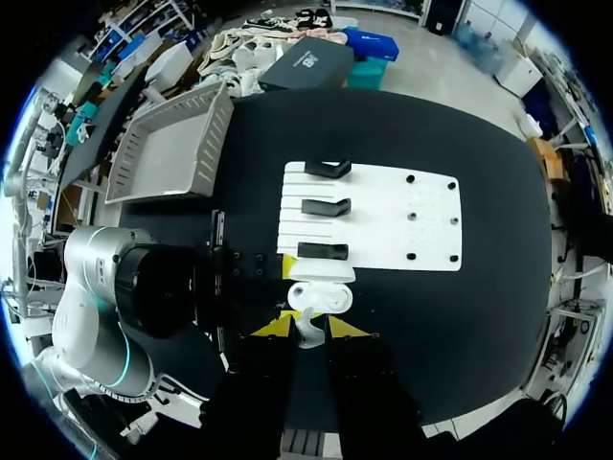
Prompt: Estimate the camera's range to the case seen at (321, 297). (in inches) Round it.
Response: The estimated depth of the case seen at (321, 297) from the camera is 6 in.

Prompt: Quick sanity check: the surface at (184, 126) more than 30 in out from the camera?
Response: nope

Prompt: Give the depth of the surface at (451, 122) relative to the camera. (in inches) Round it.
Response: The distance between the lens and the surface at (451, 122) is 11 in.

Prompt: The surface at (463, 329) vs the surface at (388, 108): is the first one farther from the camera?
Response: nope

